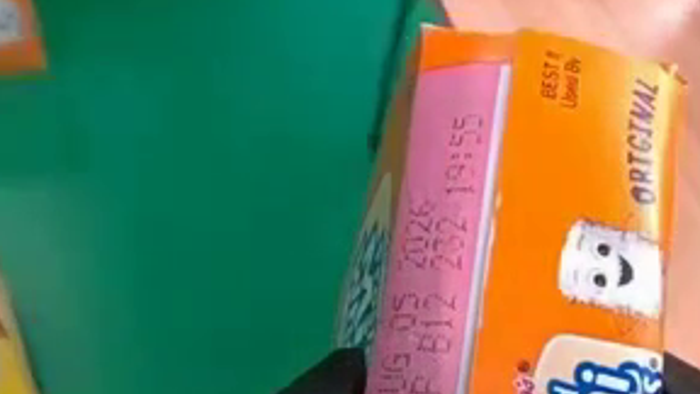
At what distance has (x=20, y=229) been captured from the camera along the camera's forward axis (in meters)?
0.428

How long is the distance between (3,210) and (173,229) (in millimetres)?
85

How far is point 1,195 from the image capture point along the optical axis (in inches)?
17.29

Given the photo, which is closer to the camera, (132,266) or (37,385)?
(37,385)

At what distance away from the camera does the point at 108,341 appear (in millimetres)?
397

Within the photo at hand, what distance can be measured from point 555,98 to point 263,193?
0.372 meters

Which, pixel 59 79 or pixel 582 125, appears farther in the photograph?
pixel 59 79

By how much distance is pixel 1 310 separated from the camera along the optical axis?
13.65 inches

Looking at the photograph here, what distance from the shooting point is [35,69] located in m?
0.495

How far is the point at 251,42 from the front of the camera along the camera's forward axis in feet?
1.747

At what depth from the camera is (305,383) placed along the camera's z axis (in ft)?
0.301

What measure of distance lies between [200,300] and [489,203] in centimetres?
34.2

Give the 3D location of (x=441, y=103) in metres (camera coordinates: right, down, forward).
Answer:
(0.012, -0.011, 0.099)

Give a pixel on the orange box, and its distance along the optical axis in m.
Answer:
(516, 383), 0.084 m

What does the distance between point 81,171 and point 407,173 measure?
39.0 centimetres

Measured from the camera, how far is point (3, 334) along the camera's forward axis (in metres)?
0.326

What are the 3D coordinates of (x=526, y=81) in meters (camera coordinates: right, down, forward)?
(0.022, -0.014, 0.098)

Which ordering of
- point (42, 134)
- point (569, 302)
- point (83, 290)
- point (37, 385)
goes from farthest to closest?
point (42, 134) → point (83, 290) → point (37, 385) → point (569, 302)
